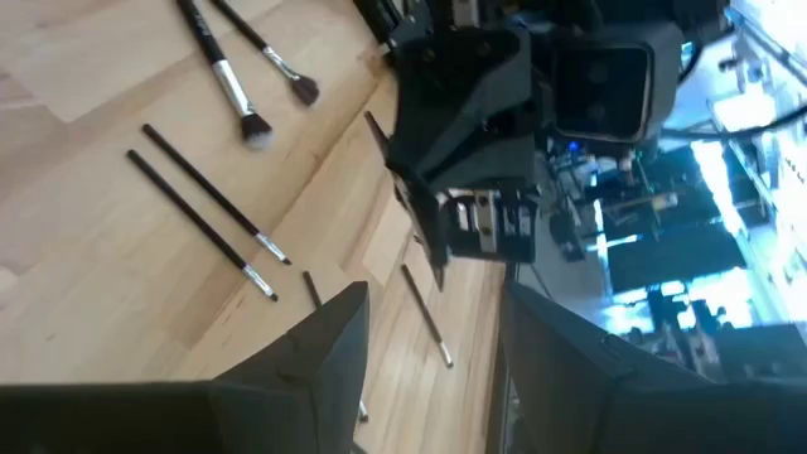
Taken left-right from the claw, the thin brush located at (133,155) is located 180mm to the left.
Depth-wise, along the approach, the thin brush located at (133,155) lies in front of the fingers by 161mm.
